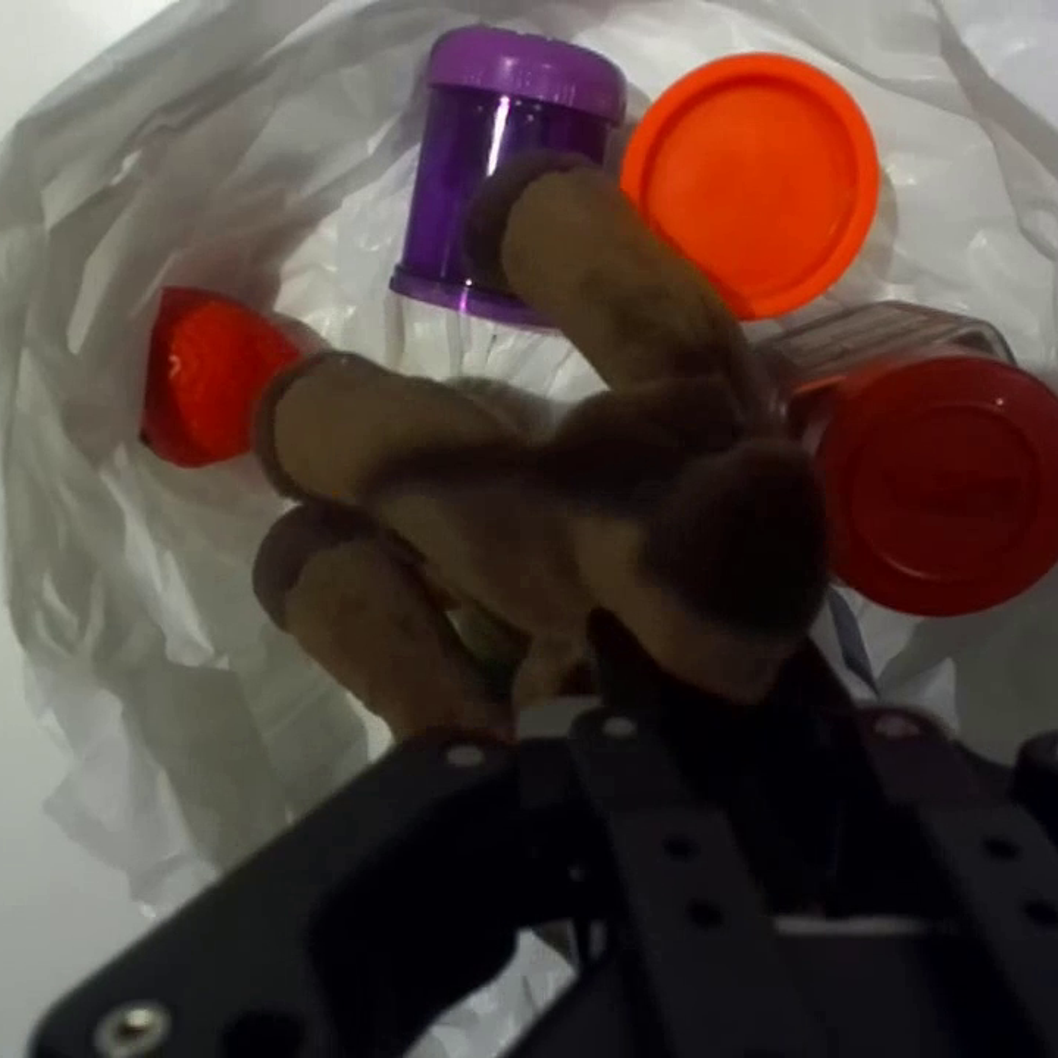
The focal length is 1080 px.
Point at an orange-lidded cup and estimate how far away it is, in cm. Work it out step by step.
Location: (756, 182)
Opposite edges: (674, 82), (851, 264)
Size in the image = √((851 − 674)² + (264 − 82)²) = 254 px
Real size ≈ 5.0 cm
Distance from the camera = focal length × real size ÷ size in the image = 1080 × 5.0 ÷ 254 = 21.3 cm
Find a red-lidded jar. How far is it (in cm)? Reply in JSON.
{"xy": [952, 485], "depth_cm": 16.4}
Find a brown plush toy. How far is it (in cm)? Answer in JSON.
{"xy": [497, 515], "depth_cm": 16.8}
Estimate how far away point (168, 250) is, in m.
0.25
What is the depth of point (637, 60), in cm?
25.5
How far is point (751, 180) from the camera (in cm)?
21.6
